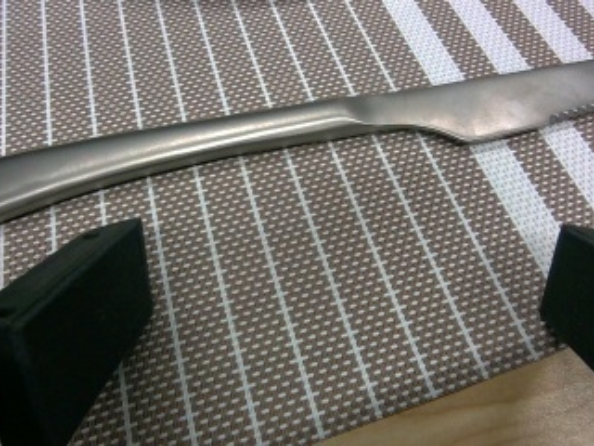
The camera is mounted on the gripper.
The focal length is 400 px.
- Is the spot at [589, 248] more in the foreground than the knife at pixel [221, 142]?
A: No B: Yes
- B
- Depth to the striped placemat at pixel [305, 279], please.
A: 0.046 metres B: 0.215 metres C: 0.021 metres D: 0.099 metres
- D
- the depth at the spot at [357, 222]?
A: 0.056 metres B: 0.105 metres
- B
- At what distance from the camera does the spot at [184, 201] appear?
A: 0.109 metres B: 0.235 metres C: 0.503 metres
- A
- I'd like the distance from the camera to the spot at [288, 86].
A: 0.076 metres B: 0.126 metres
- B
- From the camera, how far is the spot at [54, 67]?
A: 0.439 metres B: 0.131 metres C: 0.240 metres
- B
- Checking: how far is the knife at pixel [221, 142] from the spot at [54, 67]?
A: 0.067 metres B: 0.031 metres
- A
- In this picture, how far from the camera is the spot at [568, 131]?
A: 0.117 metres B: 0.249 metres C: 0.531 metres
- A
